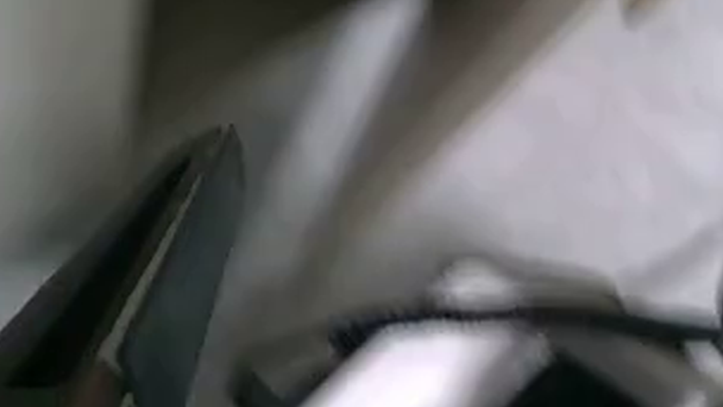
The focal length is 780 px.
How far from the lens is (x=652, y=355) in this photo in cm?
66.4

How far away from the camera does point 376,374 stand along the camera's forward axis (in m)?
0.574

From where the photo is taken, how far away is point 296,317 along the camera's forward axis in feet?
2.723

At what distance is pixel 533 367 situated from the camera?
2.057 feet

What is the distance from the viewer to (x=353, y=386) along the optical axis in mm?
569

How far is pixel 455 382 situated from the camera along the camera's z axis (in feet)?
1.949

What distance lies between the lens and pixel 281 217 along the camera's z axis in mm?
858

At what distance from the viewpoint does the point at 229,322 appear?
0.803 m

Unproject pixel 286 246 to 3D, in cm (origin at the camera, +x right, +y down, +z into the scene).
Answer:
(-7.6, 4.5, 84.8)

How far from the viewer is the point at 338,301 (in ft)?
2.790
